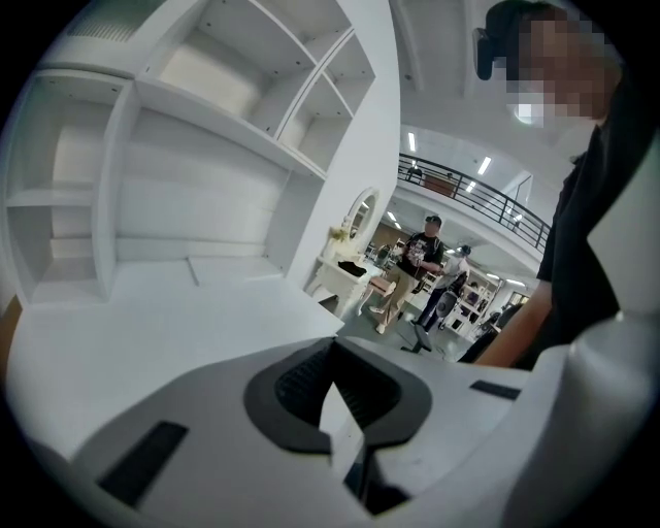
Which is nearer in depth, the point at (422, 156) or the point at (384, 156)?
The point at (384, 156)
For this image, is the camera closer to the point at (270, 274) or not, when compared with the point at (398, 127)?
Yes
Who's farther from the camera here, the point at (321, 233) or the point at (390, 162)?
The point at (390, 162)
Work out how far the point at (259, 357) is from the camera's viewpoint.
0.08 m
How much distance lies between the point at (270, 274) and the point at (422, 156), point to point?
5.32 m
